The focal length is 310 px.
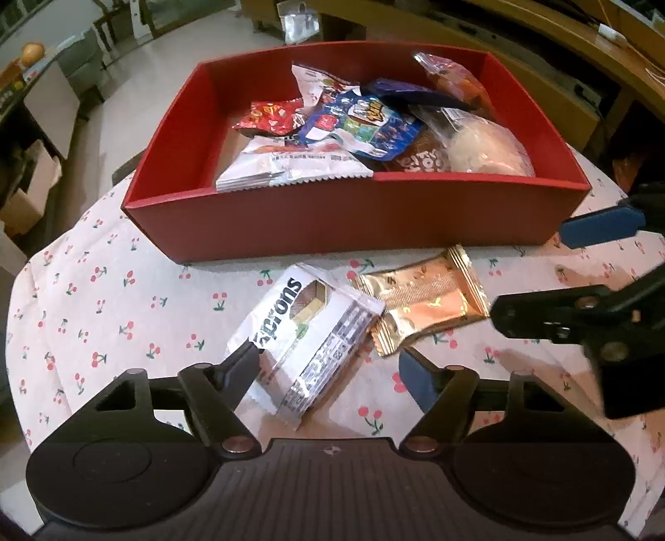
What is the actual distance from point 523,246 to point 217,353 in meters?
0.222

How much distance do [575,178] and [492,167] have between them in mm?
61

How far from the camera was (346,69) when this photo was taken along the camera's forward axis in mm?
244

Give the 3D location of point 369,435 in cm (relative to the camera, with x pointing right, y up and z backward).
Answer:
(2.0, -8.3, -15.3)

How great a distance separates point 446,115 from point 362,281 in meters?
0.129

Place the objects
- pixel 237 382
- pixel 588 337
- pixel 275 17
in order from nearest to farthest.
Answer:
1. pixel 588 337
2. pixel 237 382
3. pixel 275 17

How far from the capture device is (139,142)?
0.771 meters

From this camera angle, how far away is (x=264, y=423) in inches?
6.20

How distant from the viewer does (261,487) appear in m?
0.047

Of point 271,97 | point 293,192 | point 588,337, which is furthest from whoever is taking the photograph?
point 271,97

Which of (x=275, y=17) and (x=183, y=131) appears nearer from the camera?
(x=183, y=131)

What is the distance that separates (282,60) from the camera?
0.232 m

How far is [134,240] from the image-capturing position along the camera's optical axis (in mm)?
221

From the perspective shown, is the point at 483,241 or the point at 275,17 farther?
the point at 275,17

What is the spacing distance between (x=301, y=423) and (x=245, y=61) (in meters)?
0.298

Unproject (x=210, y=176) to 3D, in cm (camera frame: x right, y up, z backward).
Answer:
(-10.4, 8.9, -24.0)

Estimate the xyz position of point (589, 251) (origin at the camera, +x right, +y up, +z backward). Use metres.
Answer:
(0.215, 0.025, -0.193)

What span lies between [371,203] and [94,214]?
26.5 centimetres

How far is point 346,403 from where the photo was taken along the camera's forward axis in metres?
0.162

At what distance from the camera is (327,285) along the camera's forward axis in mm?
173

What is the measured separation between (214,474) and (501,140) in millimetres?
228

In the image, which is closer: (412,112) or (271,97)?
(412,112)

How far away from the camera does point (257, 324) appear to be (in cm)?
16.6
